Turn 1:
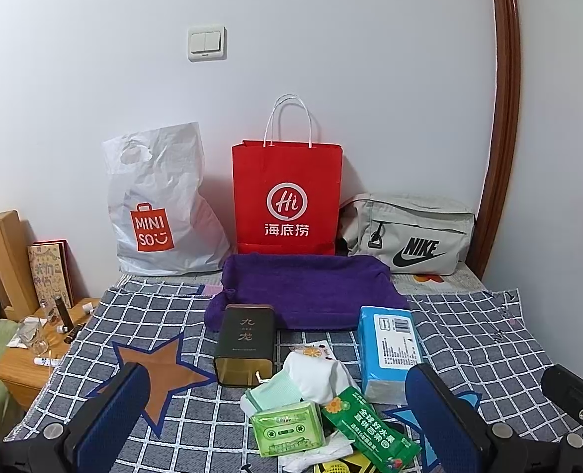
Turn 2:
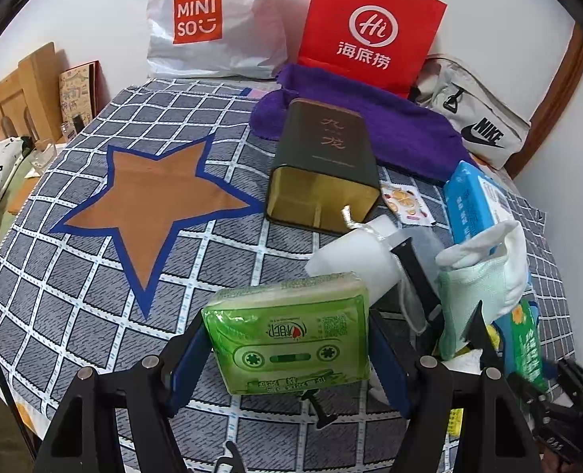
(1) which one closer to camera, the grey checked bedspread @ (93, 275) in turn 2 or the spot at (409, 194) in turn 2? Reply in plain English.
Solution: It looks like the grey checked bedspread @ (93, 275) in turn 2 is nearer.
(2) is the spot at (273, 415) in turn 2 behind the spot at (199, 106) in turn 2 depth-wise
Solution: No
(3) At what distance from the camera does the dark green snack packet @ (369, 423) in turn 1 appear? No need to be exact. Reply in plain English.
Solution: I'd estimate 30cm.
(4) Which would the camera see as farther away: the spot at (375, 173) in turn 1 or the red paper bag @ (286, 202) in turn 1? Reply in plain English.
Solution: The spot at (375, 173) in turn 1 is further away.
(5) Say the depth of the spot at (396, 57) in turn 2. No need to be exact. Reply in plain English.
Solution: Maybe 33cm.
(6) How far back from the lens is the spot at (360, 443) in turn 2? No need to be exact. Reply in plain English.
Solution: The depth is 11cm.
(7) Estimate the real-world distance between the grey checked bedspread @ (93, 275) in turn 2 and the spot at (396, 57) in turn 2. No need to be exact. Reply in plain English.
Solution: It comes to 53cm.
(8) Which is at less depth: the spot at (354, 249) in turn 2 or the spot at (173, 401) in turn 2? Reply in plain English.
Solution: the spot at (173, 401) in turn 2
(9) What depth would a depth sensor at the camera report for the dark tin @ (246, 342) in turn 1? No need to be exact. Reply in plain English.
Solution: Depth: 39cm.
